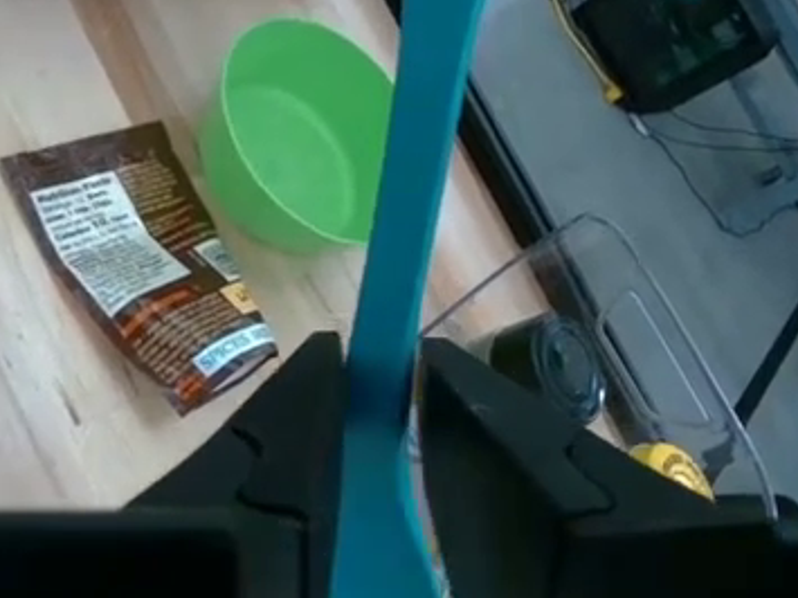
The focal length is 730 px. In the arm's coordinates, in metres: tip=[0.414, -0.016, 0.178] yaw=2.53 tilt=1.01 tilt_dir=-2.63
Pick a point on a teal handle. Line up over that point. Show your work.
Teal handle: at (387, 333)
Where the gripper would land: (28, 523)
Gap right in the picture ≈ -0.011 m, ignoring height (the point only appears right of the landing spot because of the viewpoint)
Gap up in the picture ≈ -0.002 m
Picture right, in the arm's axes = (cos(yaw), sin(yaw)) = (cos(2.53), sin(2.53)) = (-0.819, 0.574)
Picture up, in the arm's axes = (-sin(yaw), cos(yaw)) = (-0.574, -0.819)
Move = gap right · picture right + gap up · picture up = -0.011 · (-0.819, 0.574) + (-0.002) · (-0.574, -0.819) = (0.010, -0.005) m
Goal = tip + move = (0.414, -0.016) + (0.010, -0.005) = (0.424, -0.021) m
Distance to move = √(0.010² + (-0.005)²) = 0.011 m
Already lined up (within 0.02 m)? 0.011 < 0.02, so yes
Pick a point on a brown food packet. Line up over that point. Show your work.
Brown food packet: at (135, 266)
Where the gripper would land: (28, 523)
Gap right in the picture ≈ 0.021 m
Gap up in the picture ≈ 0.099 m
Picture right, in the arm's axes = (cos(yaw), sin(yaw)) = (cos(2.53), sin(2.53)) = (-0.819, 0.574)
Picture up, in the arm's axes = (-sin(yaw), cos(yaw)) = (-0.574, -0.819)
Move = gap right · picture right + gap up · picture up = 0.021 · (-0.819, 0.574) + 0.099 · (-0.574, -0.819) = (-0.074, -0.069) m
Goal = tip + move = (0.414, -0.016) + (-0.074, -0.069) = (0.340, -0.085) m
Distance to move = √((-0.074)² + (-0.069)²) = 0.101 m
Already lined up (within 0.02 m)? 0.101 ≥ 0.02, so no
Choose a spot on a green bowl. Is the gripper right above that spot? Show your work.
Green bowl: at (302, 136)
Where the gripper would land: (28, 523)
Gap right in the picture ≈ 0.104 m
Gap up in the picture ≈ 0.204 m
Picture right, in the arm's axes = (cos(yaw), sin(yaw)) = (cos(2.53), sin(2.53)) = (-0.819, 0.574)
Picture up, in the arm's axes = (-sin(yaw), cos(yaw)) = (-0.574, -0.819)
Move = gap right · picture right + gap up · picture up = 0.104 · (-0.819, 0.574) + 0.204 · (-0.574, -0.819) = (-0.202, -0.107) m
Goal = tip + move = (0.414, -0.016) + (-0.202, -0.107) = (0.212, -0.123) m
Distance to move = √((-0.202)² + (-0.107)²) = 0.229 m
Lined up (within 0.02 m)? 0.229 ≥ 0.02, so no
